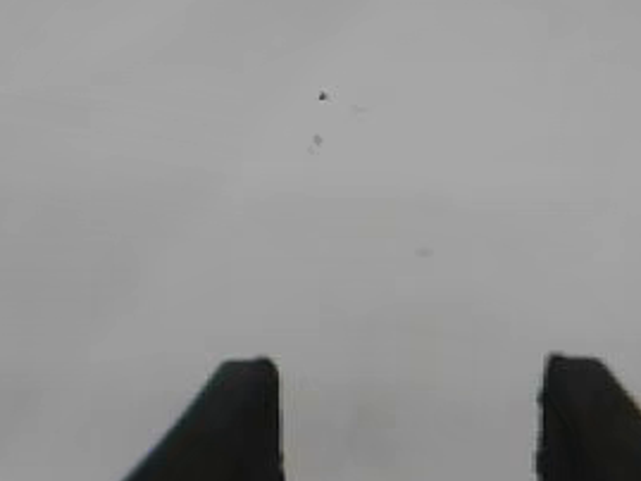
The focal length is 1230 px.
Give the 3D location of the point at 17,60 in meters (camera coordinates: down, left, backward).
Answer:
(-0.070, 0.116, -0.483)

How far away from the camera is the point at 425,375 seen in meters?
0.39

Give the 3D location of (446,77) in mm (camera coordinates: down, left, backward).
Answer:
(-61, -47, -458)

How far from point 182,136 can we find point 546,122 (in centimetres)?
13.4

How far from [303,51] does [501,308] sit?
134 mm

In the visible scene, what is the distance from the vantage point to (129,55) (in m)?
0.48

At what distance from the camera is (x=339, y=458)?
0.38 m

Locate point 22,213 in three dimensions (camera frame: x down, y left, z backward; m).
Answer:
(-0.010, 0.104, -0.444)

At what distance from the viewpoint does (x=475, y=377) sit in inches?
15.40

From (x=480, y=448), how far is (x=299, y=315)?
75 mm

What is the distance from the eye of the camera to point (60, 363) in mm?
411

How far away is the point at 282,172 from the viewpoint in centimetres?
44.2

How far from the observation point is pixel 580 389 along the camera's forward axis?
11.3 cm

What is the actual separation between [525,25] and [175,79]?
5.35 inches

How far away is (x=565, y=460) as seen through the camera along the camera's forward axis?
0.349 ft

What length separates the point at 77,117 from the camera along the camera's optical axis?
0.47 m

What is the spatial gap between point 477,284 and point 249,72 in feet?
0.41

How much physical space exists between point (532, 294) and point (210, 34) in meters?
0.17
